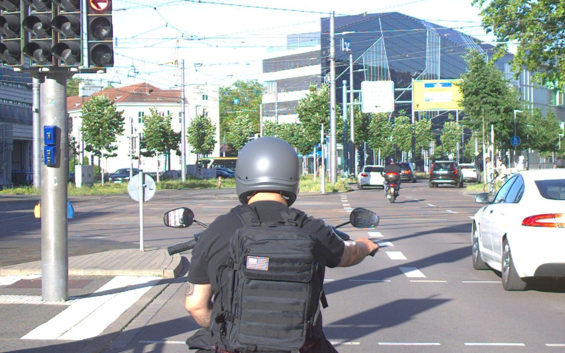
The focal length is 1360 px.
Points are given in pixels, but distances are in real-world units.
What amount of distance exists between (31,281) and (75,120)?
10.3 ft

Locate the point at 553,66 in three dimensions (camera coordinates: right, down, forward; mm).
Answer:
(13485, -5463, 67340)

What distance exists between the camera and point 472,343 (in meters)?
11.4

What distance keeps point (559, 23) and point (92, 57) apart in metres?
58.1

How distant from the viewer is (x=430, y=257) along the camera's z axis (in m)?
21.1

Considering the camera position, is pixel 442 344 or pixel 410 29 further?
pixel 410 29

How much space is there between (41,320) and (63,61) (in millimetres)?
2750

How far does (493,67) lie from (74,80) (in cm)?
6232

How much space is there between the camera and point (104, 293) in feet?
50.1

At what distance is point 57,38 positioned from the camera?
13823 mm

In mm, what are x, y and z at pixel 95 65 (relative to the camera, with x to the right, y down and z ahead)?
(-1900, -1125, 13836)

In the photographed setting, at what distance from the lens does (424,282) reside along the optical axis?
55.7ft

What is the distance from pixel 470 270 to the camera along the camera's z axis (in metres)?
18.8

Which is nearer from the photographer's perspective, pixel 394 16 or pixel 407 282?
pixel 407 282

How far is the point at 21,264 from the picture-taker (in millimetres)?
19435

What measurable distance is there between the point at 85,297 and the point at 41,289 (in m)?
0.79

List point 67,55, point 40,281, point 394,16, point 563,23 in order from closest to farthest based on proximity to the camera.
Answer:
point 67,55 → point 40,281 → point 394,16 → point 563,23

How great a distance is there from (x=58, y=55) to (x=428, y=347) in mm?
5105

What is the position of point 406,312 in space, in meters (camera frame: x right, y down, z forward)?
(1.25, 1.36, 13.63)

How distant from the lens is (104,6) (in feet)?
45.5

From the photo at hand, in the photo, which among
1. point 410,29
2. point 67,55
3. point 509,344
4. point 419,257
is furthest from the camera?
point 410,29

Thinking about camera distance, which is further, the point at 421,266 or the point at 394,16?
the point at 394,16

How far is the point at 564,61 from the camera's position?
227 ft
